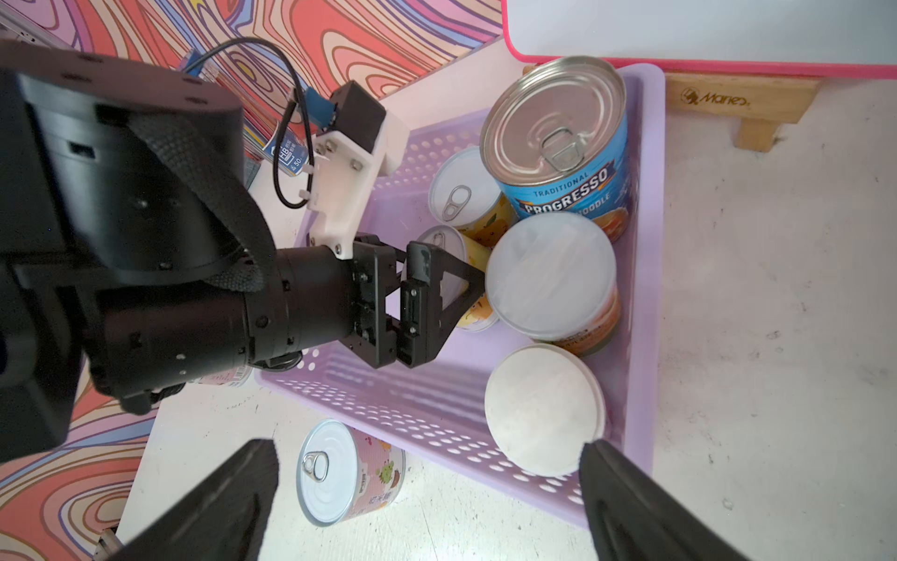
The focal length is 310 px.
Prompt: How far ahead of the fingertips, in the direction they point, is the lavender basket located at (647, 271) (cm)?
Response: 8.9 cm

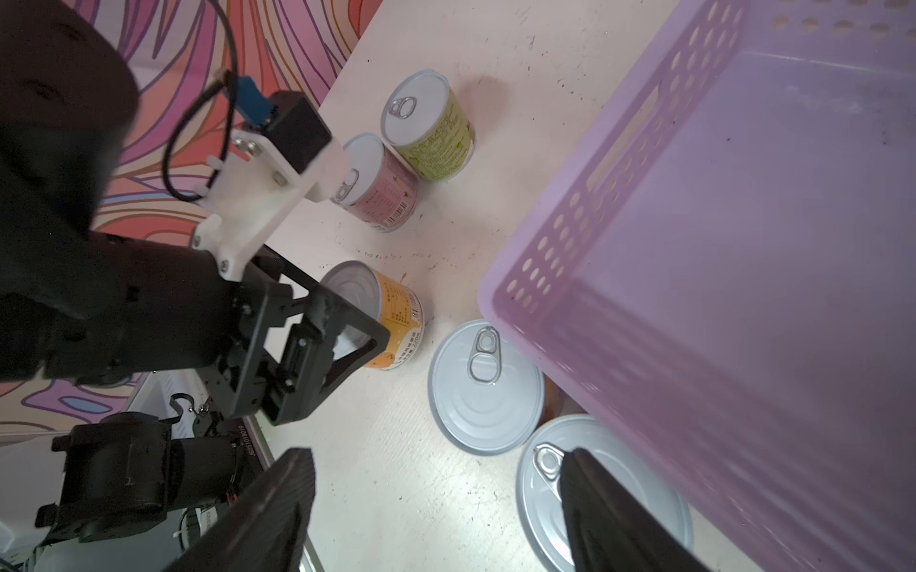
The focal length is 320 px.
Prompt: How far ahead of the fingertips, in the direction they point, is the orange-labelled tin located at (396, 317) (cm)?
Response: 15.3 cm

